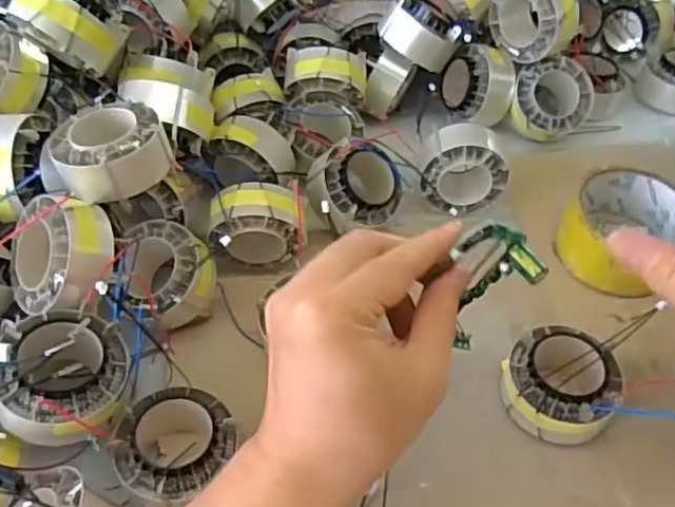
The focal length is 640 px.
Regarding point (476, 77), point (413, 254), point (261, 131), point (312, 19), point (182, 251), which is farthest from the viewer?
point (312, 19)

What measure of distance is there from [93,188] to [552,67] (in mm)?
380

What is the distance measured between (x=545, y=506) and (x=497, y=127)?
31.1 cm

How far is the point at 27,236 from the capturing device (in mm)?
359

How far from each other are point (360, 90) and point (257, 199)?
151 millimetres

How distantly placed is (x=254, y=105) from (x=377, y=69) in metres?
0.11

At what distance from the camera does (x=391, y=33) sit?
20.72 inches

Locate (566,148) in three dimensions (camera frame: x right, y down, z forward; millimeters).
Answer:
(197, -90, 547)

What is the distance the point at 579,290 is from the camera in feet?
1.48

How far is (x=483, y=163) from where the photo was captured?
0.46 m

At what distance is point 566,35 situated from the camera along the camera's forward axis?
493 mm

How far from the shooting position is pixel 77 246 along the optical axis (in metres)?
0.34

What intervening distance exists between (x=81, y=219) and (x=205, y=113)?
5.10 inches

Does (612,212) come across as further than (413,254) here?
Yes

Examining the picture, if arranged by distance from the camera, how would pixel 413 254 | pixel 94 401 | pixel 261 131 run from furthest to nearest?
pixel 261 131
pixel 94 401
pixel 413 254

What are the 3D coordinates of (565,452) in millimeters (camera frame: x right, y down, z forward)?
(135, 118, 377)

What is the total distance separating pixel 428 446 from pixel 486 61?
1.038 feet

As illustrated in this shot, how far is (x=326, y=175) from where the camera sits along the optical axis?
448mm

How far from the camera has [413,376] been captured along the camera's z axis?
0.27 metres

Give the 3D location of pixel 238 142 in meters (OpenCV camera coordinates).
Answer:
(-0.070, -0.079, 0.452)

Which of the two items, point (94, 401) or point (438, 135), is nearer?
point (94, 401)

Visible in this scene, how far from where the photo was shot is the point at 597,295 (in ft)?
1.47

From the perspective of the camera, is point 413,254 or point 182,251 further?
point 182,251
